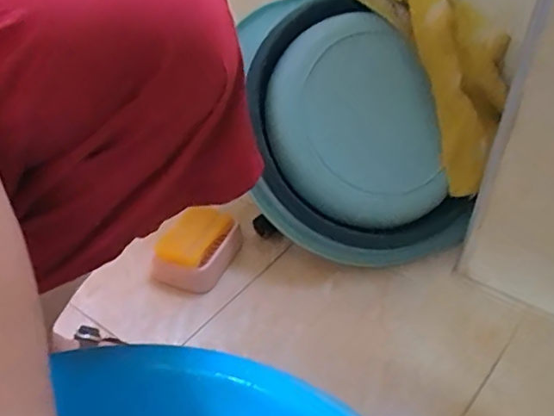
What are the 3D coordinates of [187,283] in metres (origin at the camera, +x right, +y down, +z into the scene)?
(-0.117, 0.100, 0.745)

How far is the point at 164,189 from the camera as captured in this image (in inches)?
16.69

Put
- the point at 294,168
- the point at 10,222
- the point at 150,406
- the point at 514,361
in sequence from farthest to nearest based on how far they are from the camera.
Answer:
the point at 294,168 > the point at 514,361 > the point at 150,406 > the point at 10,222

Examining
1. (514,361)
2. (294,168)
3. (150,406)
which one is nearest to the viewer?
(150,406)

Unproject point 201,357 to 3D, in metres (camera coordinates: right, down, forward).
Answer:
(-0.060, 0.119, 0.446)

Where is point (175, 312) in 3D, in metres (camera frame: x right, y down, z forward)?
(-0.127, 0.131, 0.710)

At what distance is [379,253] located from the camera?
2.434ft

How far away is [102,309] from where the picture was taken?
686 millimetres

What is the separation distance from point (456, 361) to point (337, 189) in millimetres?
243

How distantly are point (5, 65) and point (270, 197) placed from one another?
1.394ft

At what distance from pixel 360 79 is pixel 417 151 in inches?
4.48

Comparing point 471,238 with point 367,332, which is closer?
point 367,332

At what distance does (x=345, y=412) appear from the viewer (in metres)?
0.404

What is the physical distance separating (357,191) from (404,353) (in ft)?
0.669

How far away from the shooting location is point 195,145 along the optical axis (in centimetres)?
39.5

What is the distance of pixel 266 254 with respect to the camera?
0.820 metres

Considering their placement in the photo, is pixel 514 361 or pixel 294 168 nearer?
pixel 514 361

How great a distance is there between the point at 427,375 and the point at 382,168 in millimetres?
257

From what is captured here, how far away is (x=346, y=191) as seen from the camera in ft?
2.386

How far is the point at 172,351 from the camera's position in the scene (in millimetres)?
451

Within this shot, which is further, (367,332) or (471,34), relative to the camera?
(471,34)

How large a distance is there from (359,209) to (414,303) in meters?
0.133

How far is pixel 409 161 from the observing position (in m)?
0.743
